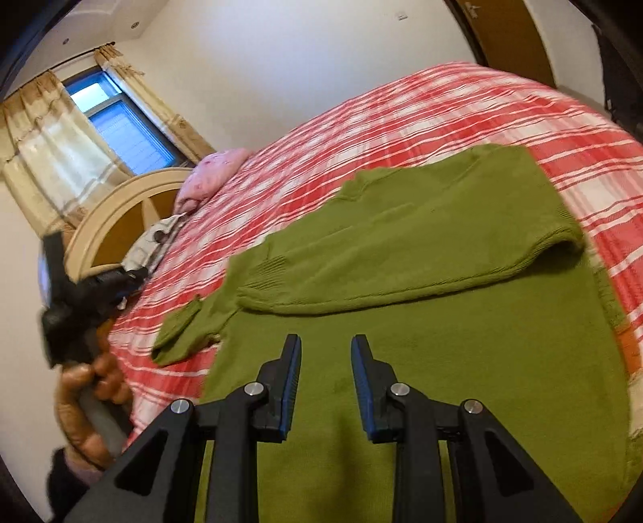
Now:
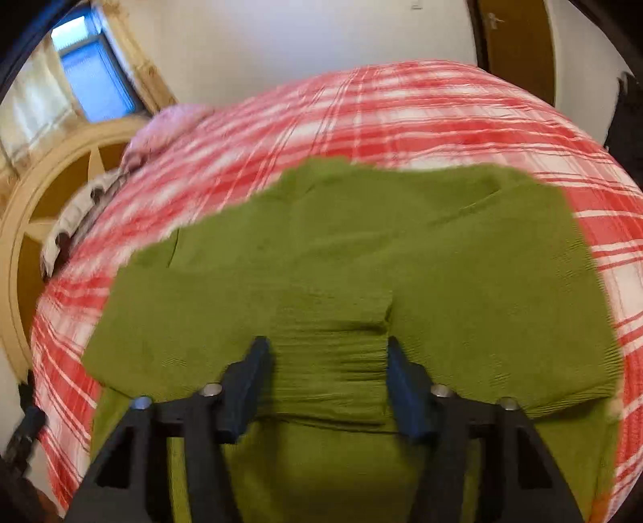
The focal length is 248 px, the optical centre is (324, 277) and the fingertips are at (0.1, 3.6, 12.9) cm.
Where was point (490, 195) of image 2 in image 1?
[474, 165]
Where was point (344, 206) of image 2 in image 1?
[389, 194]
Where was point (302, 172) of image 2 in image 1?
[357, 180]
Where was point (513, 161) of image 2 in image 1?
[495, 139]
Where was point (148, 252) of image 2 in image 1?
[246, 257]
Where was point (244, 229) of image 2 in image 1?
[326, 222]
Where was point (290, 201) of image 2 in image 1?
[355, 199]
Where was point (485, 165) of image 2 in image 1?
[471, 148]
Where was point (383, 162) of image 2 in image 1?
[409, 165]
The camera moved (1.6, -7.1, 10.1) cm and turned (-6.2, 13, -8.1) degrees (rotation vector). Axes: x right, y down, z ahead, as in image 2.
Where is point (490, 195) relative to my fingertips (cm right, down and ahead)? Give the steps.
Same point in image 1: (474, 165)
Lens distortion: too large to triangulate
Depth by eye ≈ 14.1 cm
Right of the camera ≈ 12.0 cm
Down from the camera ≈ -5.9 cm
Offset = (right, down, depth) - fingertips = (12.0, -5.9, 14.1) - (0.1, 3.6, 12.9) = (11.9, -9.5, 1.2) cm
Between the fingers? no
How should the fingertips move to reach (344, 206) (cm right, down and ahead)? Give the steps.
Same point in image 1: (389, 194)
Lens distortion: too large to triangulate
Depth by eye ≈ 18.6 cm
Right of the camera = (x - centre x) * depth / focal length = (344 - 324) * 18.6 / 248 = 1.5 cm
Down from the camera = (y - centre y) * depth / focal length = (206 - 277) * 18.6 / 248 = -5.3 cm
Offset = (right, down, depth) - fingertips = (1.5, -5.3, 18.6) - (0.1, 3.6, 12.9) = (1.4, -8.9, 5.7) cm
Between the fingers? no
